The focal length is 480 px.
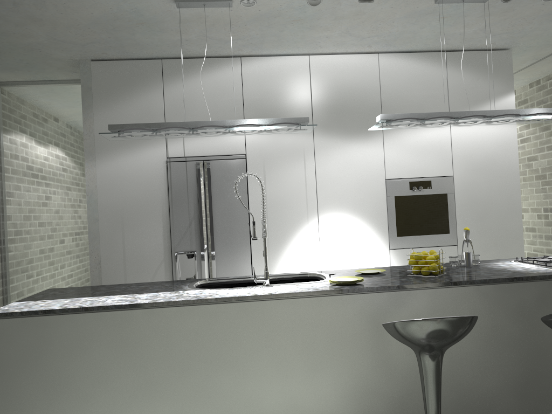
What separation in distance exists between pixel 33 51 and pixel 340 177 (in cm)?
305

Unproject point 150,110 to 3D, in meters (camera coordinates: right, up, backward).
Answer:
(-1.20, 0.92, -4.58)

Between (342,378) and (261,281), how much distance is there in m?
0.76

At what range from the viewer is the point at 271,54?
15.4ft

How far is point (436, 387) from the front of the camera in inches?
92.0

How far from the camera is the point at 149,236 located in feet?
14.9

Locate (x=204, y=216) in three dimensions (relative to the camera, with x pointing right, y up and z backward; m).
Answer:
(-0.68, -0.09, -4.55)

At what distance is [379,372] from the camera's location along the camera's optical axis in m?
2.79

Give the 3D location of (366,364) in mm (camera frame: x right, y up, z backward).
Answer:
(529, -918, -2784)

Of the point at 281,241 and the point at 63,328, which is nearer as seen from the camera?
the point at 63,328

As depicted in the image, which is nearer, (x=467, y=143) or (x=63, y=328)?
(x=63, y=328)

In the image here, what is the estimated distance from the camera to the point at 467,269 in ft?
10.8

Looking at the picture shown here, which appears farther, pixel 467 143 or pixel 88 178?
pixel 467 143

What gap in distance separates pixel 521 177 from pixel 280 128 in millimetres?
4742

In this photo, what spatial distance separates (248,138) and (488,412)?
9.94ft

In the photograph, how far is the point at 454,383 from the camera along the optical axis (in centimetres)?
283

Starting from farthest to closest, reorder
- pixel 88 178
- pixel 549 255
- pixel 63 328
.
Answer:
pixel 549 255 → pixel 88 178 → pixel 63 328

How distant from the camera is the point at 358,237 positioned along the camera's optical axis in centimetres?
472

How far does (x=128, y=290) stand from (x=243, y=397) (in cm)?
106

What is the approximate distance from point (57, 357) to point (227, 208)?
2.23 m

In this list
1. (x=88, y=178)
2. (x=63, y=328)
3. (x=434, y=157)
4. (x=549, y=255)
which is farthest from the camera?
(x=549, y=255)

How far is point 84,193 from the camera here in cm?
514

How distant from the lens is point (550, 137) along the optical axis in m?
6.04
